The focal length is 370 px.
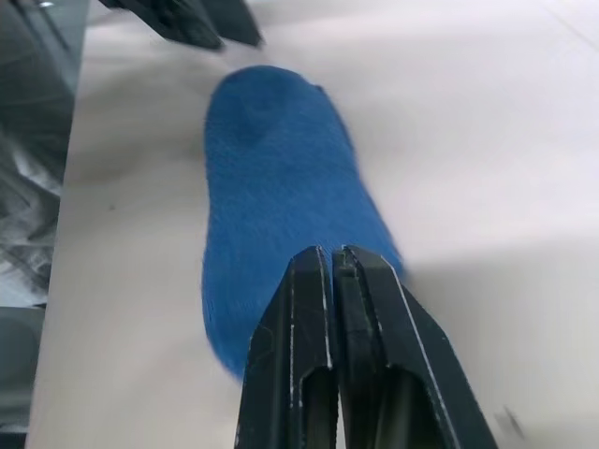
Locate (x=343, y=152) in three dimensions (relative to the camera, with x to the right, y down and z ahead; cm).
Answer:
(2.5, -3.6, 18.7)

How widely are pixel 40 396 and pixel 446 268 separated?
176 mm

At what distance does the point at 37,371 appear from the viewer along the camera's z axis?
15.0 centimetres

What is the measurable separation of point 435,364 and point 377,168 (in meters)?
0.151

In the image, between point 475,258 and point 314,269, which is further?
point 475,258

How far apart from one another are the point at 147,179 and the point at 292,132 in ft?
0.280

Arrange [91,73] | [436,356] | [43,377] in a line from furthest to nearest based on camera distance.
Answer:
[91,73], [43,377], [436,356]

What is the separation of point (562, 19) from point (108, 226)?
14.35 inches

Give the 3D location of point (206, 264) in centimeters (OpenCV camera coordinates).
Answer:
(-3.5, 1.6, 14.8)

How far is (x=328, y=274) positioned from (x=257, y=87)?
15.4cm

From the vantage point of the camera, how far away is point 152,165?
211mm

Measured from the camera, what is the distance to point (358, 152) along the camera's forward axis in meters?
0.205

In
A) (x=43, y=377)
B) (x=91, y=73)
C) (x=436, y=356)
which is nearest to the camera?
(x=436, y=356)

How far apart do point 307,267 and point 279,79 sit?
0.519 feet

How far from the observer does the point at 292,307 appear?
2.61 inches

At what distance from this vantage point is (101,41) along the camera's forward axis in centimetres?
29.3

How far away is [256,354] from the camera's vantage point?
6.0cm

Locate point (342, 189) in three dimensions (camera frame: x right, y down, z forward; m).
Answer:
(0.022, -0.016, 0.171)

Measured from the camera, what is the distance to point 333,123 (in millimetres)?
198

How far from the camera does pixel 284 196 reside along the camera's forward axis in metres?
0.165

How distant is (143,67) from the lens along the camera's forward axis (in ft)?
0.880

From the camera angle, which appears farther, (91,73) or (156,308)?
(91,73)

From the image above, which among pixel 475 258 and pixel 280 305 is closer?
pixel 280 305
